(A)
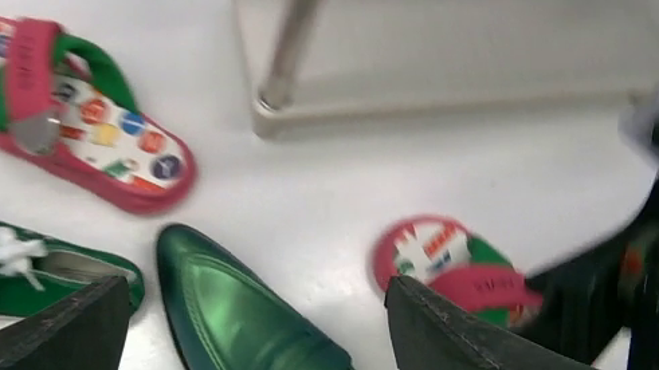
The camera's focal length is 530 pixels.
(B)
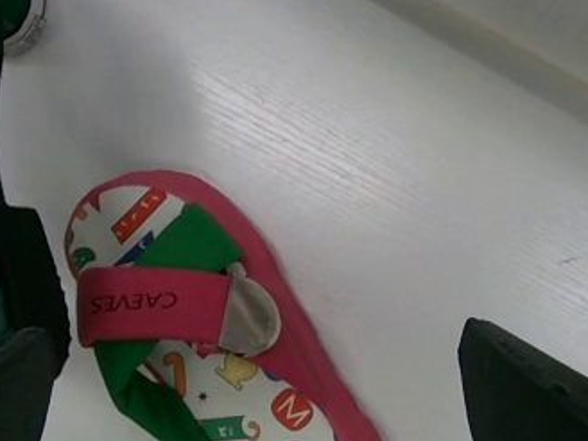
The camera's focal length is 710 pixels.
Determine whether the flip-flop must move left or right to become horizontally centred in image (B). Right
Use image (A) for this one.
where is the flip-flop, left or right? Left
